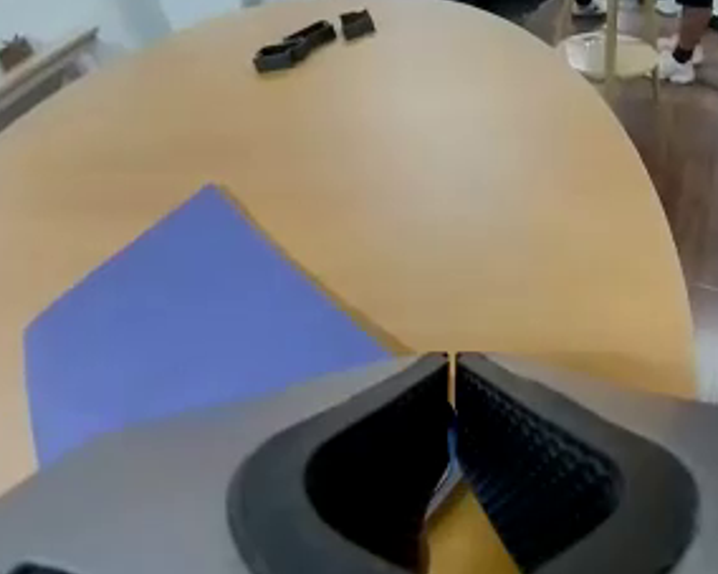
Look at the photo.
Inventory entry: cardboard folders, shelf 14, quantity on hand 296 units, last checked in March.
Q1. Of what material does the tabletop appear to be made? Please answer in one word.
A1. Wood

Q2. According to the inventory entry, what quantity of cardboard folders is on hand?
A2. 296 units

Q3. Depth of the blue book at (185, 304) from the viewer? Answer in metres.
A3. 0.188 m.

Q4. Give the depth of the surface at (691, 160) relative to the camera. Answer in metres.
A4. 1.146 m.

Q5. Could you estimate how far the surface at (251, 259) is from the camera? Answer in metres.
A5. 0.193 m.

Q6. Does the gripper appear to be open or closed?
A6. Closed, with its tips nearly touching

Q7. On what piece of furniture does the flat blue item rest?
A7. On a table

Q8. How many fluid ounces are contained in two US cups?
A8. Two US cups contain 16 US fluid ounces.

